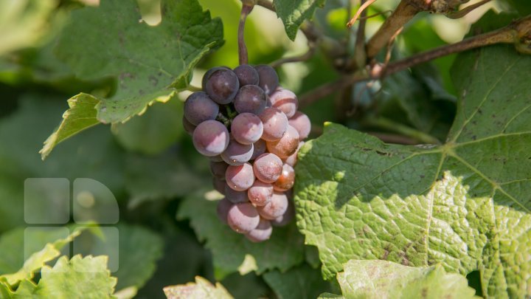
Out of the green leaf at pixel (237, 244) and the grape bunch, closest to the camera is the grape bunch.
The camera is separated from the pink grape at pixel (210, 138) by 38 cm.
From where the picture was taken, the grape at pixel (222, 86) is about 38 cm away.
